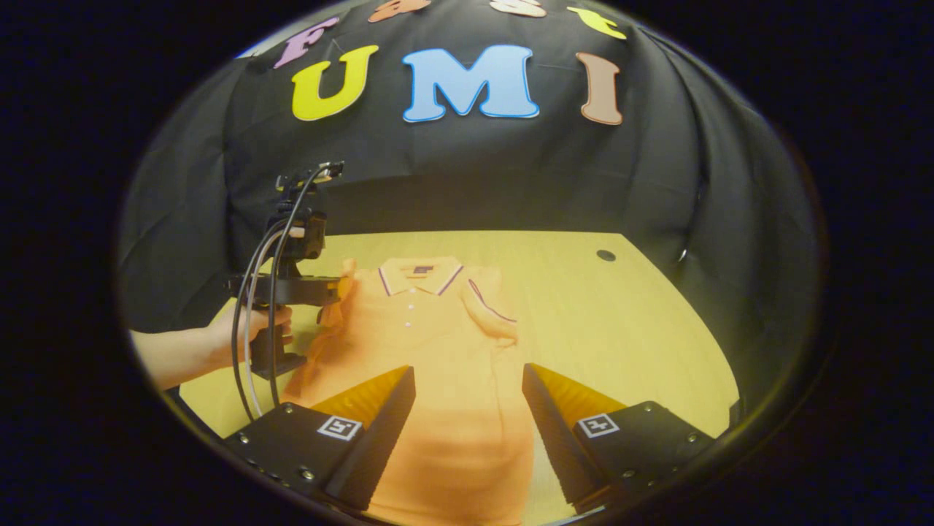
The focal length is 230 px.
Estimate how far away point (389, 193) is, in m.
0.581
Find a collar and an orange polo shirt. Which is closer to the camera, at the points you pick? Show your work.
Collar: at (397, 283), depth ≈ 42.2 cm
Orange polo shirt: at (419, 316), depth ≈ 35.8 cm
Depths: 35.8 < 42.2
Closer: orange polo shirt
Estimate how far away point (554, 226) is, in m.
0.649
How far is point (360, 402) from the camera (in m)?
0.089
